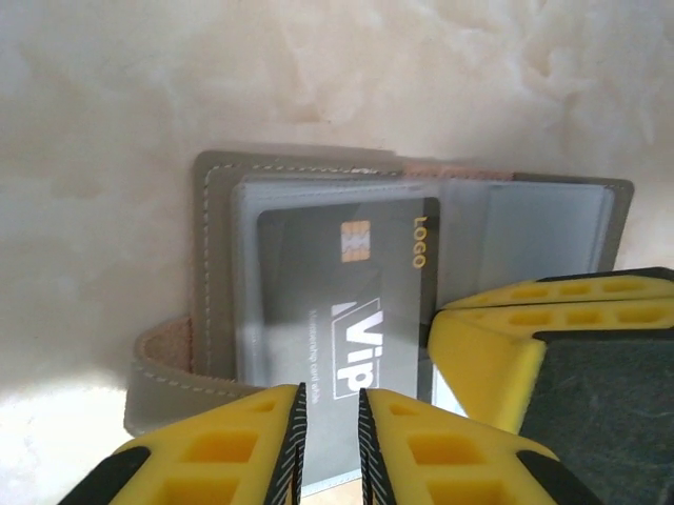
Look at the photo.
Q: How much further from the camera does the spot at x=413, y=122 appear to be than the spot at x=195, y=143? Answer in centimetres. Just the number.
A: 2.3
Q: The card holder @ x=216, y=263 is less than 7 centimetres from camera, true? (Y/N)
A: N.
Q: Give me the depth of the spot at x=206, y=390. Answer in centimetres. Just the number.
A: 9.5
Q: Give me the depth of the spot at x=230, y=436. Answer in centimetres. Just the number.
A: 7.1
